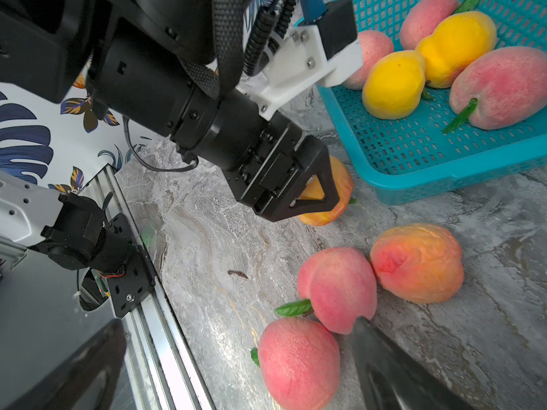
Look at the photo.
Suppose the teal basket near x=486, y=157 gets flicked horizontally so it leaves the picture as soon as possible. Does it go left or right?

right

Would telling the robot to swing its gripper rightward in the camera frame send it toward it or away from it, with respect to the orange peach near x=415, y=255?

toward it

The teal basket near x=486, y=157 gets reached by a sideways scan starting at the image centre if the scan goes which way, right or left?

right

